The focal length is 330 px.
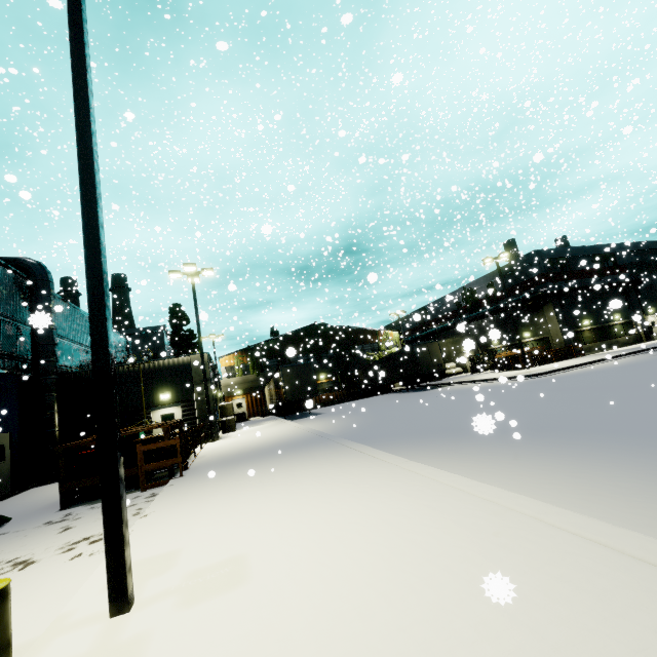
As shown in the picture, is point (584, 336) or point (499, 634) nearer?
point (499, 634)

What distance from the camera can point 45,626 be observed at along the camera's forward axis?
11.8 feet

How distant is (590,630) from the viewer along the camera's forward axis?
2088 mm

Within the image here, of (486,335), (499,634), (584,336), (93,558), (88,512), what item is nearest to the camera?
(499,634)

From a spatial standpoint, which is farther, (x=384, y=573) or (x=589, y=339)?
(x=589, y=339)

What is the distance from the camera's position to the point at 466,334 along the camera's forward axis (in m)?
43.4

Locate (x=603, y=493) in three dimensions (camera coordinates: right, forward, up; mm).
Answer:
(3680, 4402, -2208)

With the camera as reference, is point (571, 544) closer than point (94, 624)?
Yes

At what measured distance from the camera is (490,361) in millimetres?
38625

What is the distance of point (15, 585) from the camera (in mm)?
4828

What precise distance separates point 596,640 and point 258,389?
39.2m

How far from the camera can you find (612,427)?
289 inches

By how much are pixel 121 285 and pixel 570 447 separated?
66774mm

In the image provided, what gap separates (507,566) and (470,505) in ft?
4.38

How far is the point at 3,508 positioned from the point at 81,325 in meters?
14.6

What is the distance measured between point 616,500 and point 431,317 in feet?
157

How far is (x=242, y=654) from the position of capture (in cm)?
247

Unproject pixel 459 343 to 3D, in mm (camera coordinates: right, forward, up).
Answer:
(17930, 45000, -2039)

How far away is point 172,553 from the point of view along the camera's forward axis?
4.50 metres

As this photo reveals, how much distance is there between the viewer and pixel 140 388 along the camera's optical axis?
17.9m

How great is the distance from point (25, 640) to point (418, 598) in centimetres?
410

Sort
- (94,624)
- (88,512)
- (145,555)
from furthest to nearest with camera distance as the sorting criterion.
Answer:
1. (88,512)
2. (145,555)
3. (94,624)

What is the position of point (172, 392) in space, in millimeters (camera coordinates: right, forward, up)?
(-8662, 18297, -3574)
